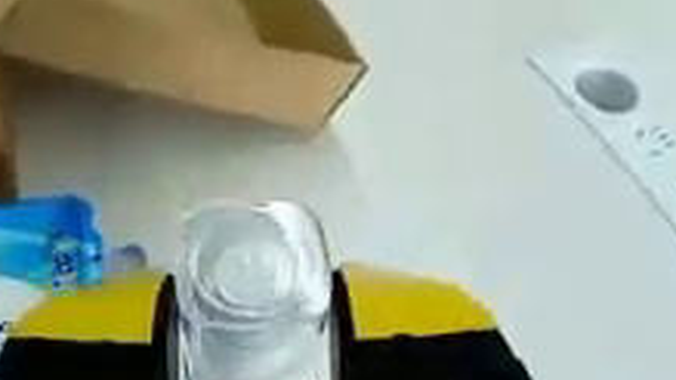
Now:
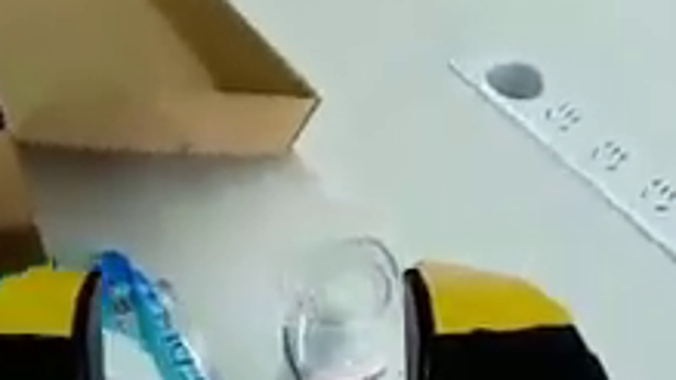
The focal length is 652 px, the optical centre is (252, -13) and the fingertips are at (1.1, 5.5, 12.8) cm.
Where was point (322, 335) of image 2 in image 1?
[224, 337]
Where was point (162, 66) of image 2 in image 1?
[200, 10]
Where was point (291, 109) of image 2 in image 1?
[333, 75]
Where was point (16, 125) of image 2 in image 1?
out of view
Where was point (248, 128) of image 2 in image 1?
[279, 87]
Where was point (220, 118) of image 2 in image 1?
[248, 71]
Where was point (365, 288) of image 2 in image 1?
[280, 285]
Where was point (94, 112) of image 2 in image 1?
[87, 33]
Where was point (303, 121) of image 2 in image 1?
[345, 91]
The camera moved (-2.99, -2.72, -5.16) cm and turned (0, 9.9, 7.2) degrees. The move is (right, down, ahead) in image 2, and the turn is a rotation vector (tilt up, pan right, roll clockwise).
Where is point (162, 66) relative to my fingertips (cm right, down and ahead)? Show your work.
Same point in image 1: (200, 10)
Lens distortion: small
With the camera's turn undone = (200, 10) rotated by (0, -9.9, -7.2) degrees = (88, 24)
Shift in x = 88 - 162 = -74 px
Pixels from centre = 88 - 252 = -164 px
Depth = (focal length * move right - pixels from centre * move ahead) / shift = (652 * (-2.99) - (-164) * (-5.16)) / (-74) = (-1949.48 - 846.24) / (-74) = -2795.72 / (-74) = 37.8 cm
Right of the camera = (x - centre x) * depth / focal length = (162 - 252) * 37.8 / 652 = -5.2 cm
Down from the camera = (y - centre y) * depth / focal length = (66 - (-13)) * 37.8 / 652 = 4.6 cm
From the fingertips = (right, down, depth) - fingertips = (-5.2, 4.6, 37.8) - (1.1, 5.5, 12.8) = (-6.3, -0.9, 25.0) cm
Would closing now pinch that exact spot? no
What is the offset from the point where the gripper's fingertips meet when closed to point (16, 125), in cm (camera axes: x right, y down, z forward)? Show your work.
Same point in image 1: out of view, so can't triangulate
Depth ~ 24.6 cm
Right of the camera ~ -9.5 cm
Down from the camera ~ 5.5 cm
From the fingertips = (right, down, depth) - fingertips = (-9.5, 5.5, 24.6) - (1.1, 5.5, 12.8) = (-10.6, 0.0, 11.8) cm
Would closing now pinch that exact spot? no
